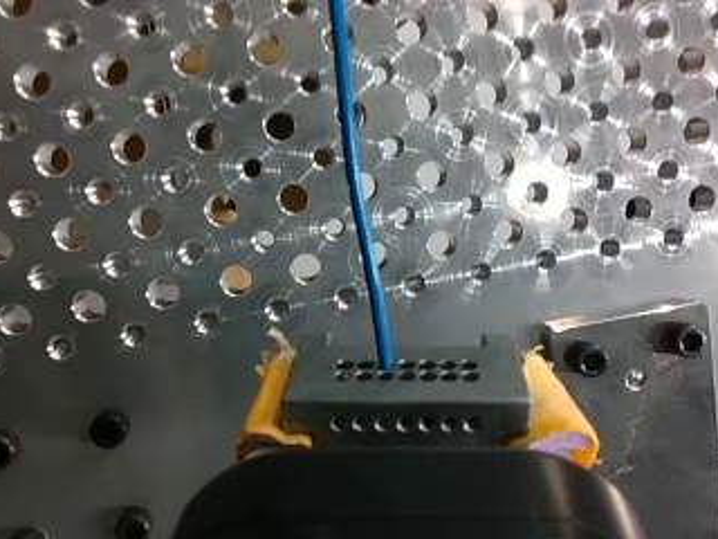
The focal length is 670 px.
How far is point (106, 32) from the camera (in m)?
0.176
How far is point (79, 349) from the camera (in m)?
0.189
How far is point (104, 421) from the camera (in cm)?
18.9
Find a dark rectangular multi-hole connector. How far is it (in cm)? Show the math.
Position in the image: (449, 398)
Edges: (285, 393), (525, 390)
Span in pixels = √((525 − 285)² + (393 − 390)²) = 240 px
Real span ≈ 3.9 cm
Depth = focal length × real span ÷ span in pixels = 670 × 3.9 ÷ 240 = 10.9 cm
